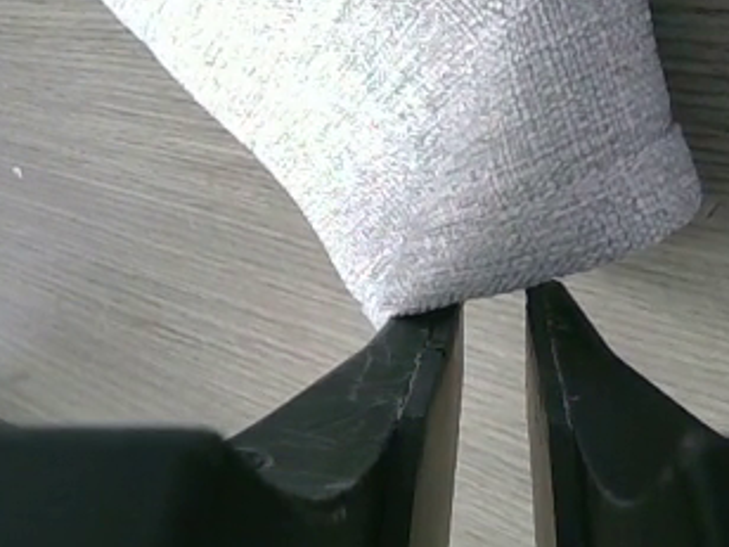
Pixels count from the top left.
* **distance camera to point (x=223, y=43):** 13.5 centimetres
* **estimated depth of point (x=91, y=543):** 3.5 centimetres
* **depth order point (x=602, y=185) vs point (x=708, y=285) - farther:** point (x=708, y=285)
* **point (x=628, y=110) distance to camera:** 10.8 centimetres
* **distance between point (x=91, y=543) and point (x=441, y=271):** 8.9 centimetres
* **point (x=441, y=271) depth value:** 12.1 centimetres
* **est. distance point (x=602, y=185) to point (x=708, y=285):** 4.1 centimetres
